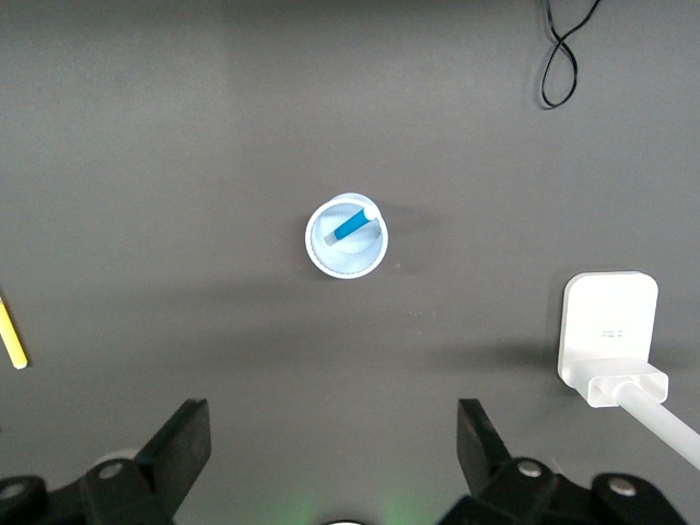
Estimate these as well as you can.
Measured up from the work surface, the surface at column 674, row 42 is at 0 cm.
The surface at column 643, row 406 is 11 cm above the work surface.
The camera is 55 cm above the work surface.
